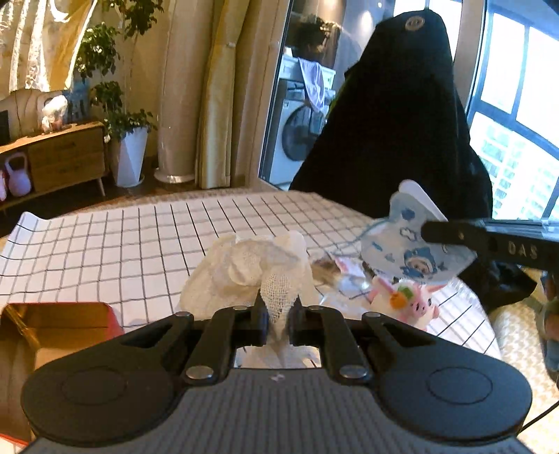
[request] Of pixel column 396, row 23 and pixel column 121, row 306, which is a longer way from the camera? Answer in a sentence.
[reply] Measured from the camera, the farther of pixel column 396, row 23 and pixel column 121, row 306 is pixel column 396, row 23.
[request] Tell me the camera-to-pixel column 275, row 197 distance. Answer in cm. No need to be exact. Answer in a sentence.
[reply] Seen from the camera, pixel column 275, row 197 lies at a depth of 68 cm.
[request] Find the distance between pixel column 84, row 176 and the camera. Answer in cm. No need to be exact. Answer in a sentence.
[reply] Measured from the camera, pixel column 84, row 176 is 124 cm away.
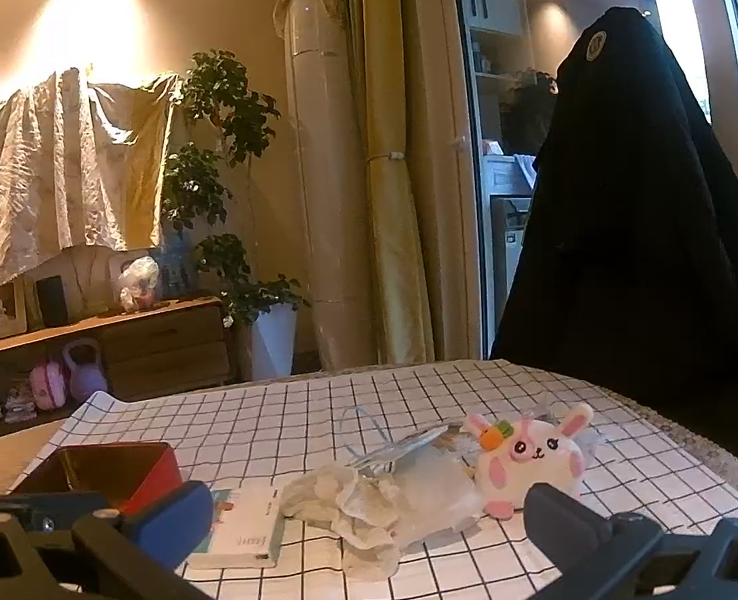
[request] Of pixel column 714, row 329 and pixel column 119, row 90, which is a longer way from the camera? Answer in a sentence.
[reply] Measured from the camera, the farther of pixel column 714, row 329 and pixel column 119, row 90 is pixel column 119, row 90.
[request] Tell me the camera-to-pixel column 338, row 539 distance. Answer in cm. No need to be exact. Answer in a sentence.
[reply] Seen from the camera, pixel column 338, row 539 lies at a depth of 42 cm.
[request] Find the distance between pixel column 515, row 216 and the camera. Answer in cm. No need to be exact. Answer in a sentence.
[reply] Measured from the camera, pixel column 515, row 216 is 198 cm away.
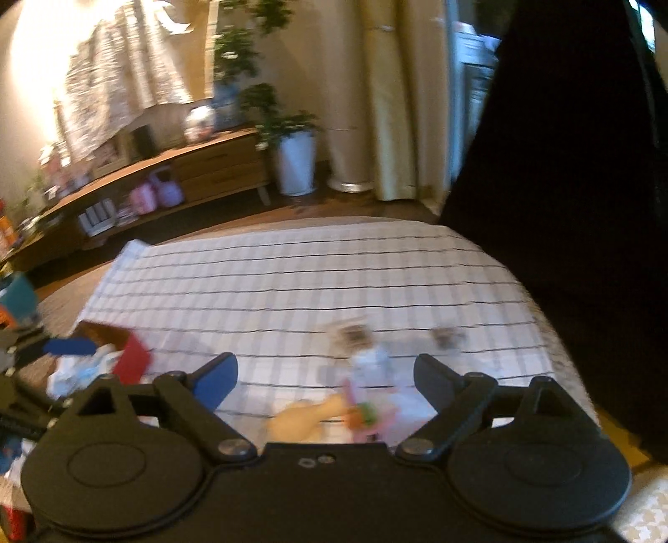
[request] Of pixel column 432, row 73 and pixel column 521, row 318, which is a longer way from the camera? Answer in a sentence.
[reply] Measured from the camera, the farther of pixel column 432, row 73 and pixel column 521, row 318 is pixel column 432, row 73.
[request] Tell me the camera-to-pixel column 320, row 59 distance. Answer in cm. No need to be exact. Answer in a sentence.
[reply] Seen from the camera, pixel column 320, row 59 lies at a depth of 134 cm.
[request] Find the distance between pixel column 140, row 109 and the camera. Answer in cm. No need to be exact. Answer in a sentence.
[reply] Measured from the camera, pixel column 140, row 109 is 140 cm away.
